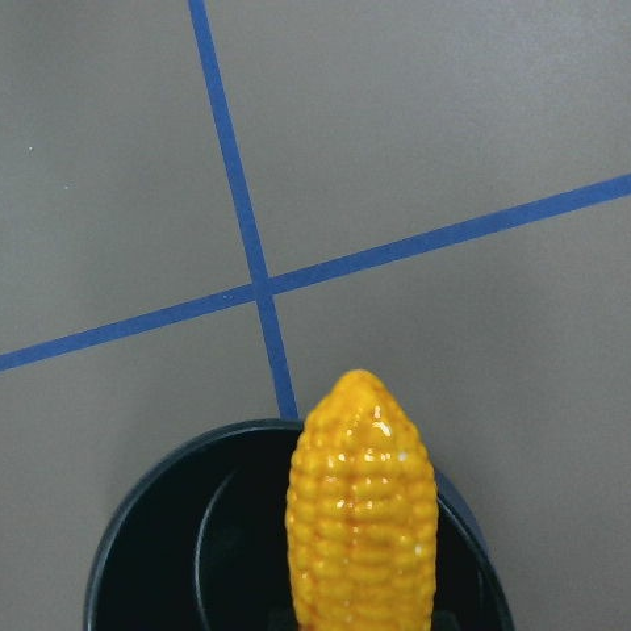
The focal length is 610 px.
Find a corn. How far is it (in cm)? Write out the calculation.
Location: (362, 513)
Edges: (287, 500), (435, 500)
Apparent size = 435 − 287 = 148 px
Real size ≈ 3.6 cm
Distance = focal length × real size ÷ apparent size = 610 × 3.6 ÷ 148 = 14.8 cm
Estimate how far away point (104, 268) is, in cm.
36.9
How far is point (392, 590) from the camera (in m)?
0.134
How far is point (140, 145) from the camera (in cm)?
37.2
